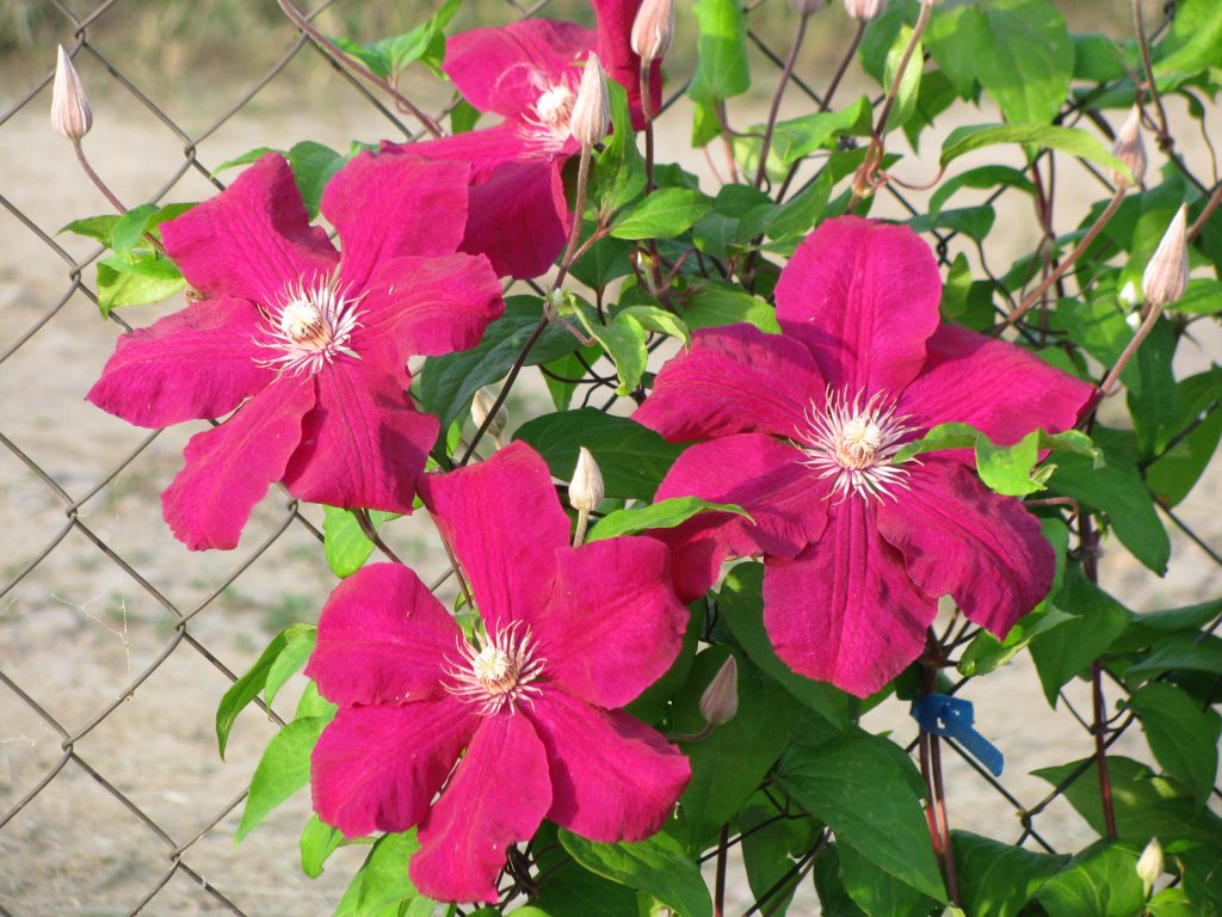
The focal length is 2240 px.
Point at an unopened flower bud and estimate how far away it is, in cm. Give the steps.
Location: (1168, 264)
Edge pixels: (1156, 307), (1185, 204)
Size in pixels = sqrt((1185 - 1156)^2 + (307 - 204)^2) = 107 px
True size ≈ 2.9 cm
Depth = focal length * true size / size in pixels = 2240 * 2.9 / 107 = 60.7 cm
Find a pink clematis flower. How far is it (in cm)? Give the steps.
Location: (844, 449)
Edge pixels: (818, 229), (895, 672)
Size in pixels = sqrt((895 - 818)^2 + (672 - 229)^2) = 450 px
True size ≈ 12.5 cm
Depth = focal length * true size / size in pixels = 2240 * 12.5 / 450 = 62.2 cm
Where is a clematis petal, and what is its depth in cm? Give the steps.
Location: (847, 604)
Edge pixels: (832, 509), (862, 695)
Size in pixels = sqrt((862 - 832)^2 + (695 - 509)^2) = 188 px
True size ≈ 5.0 cm
Depth = focal length * true size / size in pixels = 2240 * 5.0 / 188 = 59.6 cm
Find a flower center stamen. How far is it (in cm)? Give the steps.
Location: (856, 444)
Edge pixels: (812, 404), (906, 487)
Size in pixels = sqrt((906 - 812)^2 + (487 - 404)^2) = 125 px
True size ≈ 3.5 cm
Depth = focal length * true size / size in pixels = 2240 * 3.5 / 125 = 62.7 cm
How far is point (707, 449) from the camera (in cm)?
61.7
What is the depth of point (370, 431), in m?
0.587
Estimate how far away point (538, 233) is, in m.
0.645
